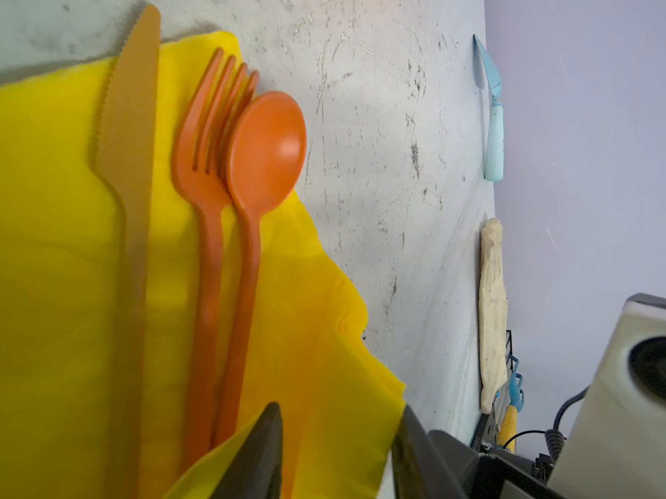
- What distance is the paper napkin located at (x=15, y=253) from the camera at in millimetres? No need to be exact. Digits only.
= 77
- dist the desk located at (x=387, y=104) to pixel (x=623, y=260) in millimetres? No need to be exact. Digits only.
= 552
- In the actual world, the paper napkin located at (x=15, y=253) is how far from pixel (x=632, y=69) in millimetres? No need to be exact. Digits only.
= 717
